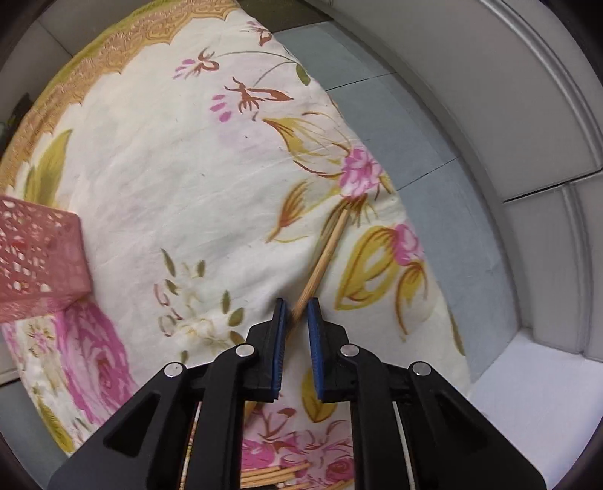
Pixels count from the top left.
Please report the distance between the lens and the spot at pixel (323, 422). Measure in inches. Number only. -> 5
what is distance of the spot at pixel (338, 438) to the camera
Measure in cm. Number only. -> 12
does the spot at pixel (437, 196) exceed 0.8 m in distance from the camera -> no
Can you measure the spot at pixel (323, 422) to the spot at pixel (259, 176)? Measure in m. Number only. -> 0.17
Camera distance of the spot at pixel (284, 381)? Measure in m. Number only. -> 0.13
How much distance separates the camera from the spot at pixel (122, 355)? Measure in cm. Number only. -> 13
